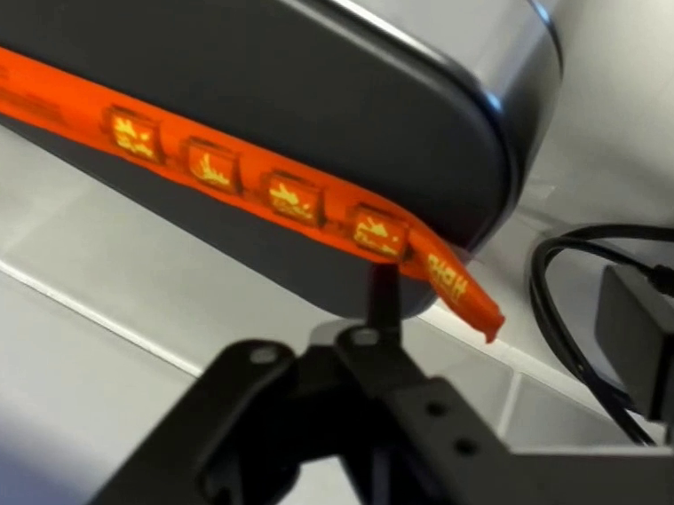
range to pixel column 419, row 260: 18.1 centimeters
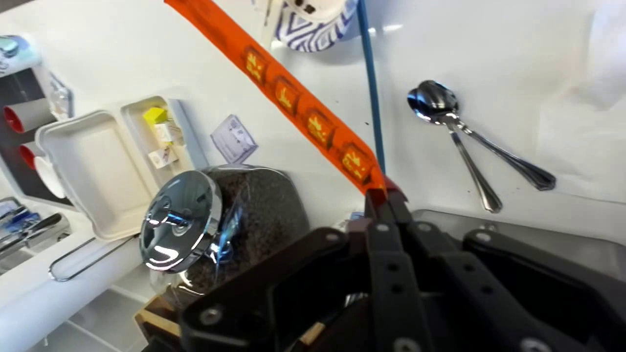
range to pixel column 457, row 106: 36.0 centimeters
